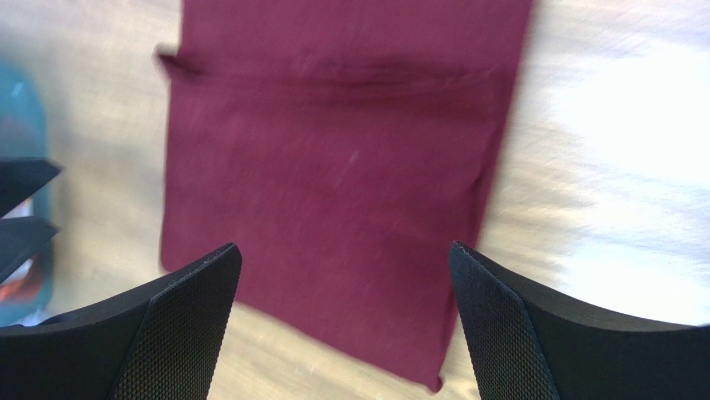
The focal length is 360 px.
Tell me: pixel <164, 35> or pixel <417, 238>, which is nearer the camera? pixel <417, 238>
depth from camera for pixel <294, 284>
(Unit: meters) Round it. Digits only. 0.27
Along the viewing direction, how far away is pixel <626, 356>? (Unit: meters) Round it. Digits only. 0.05
Does pixel <392, 154> appear closer to the camera than pixel <355, 360> in this picture? yes
Could you tell me how far apart pixel <626, 356> and pixel <164, 35> really are? (Unit: meters) Round it. Digits only. 0.34
Report the depth value at pixel <308, 19>. (Unit: meters) Round it. Digits only. 0.23
